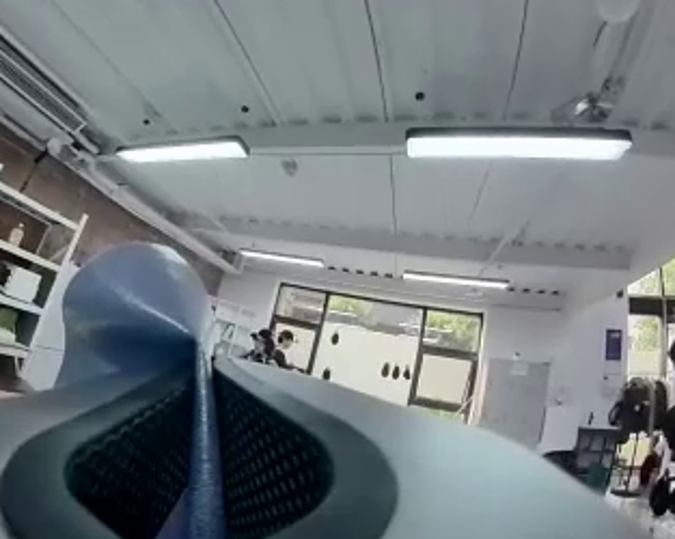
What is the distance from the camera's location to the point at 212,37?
57.96 inches

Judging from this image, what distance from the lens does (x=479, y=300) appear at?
585.3 cm

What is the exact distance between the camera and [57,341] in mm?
2372

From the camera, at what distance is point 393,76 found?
1.732 meters

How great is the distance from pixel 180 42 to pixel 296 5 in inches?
30.10

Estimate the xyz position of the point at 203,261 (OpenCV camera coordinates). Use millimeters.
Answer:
(-2385, -90, 5653)

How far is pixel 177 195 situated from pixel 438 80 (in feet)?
11.208

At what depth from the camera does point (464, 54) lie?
153.8 cm

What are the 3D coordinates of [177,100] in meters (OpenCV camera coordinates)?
(-1.113, -1.256, 2.004)

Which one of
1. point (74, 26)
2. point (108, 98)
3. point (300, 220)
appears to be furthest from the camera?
point (300, 220)

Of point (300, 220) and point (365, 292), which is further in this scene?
point (365, 292)

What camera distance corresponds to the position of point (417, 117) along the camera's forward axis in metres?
2.041

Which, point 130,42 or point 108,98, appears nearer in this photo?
point 130,42

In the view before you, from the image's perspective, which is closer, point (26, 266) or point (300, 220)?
point (26, 266)

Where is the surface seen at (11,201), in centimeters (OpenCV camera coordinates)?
(-291.4, -52.6, 195.8)

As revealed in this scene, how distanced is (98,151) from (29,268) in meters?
1.443

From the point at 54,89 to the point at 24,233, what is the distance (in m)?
1.604

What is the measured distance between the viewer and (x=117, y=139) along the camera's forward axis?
7.948 ft

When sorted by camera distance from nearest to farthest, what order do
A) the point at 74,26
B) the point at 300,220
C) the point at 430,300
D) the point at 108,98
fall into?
1. the point at 74,26
2. the point at 108,98
3. the point at 300,220
4. the point at 430,300

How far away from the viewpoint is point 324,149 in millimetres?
2129

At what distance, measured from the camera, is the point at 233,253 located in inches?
230.86

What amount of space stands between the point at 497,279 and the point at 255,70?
3470mm

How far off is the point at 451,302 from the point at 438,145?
4.634m
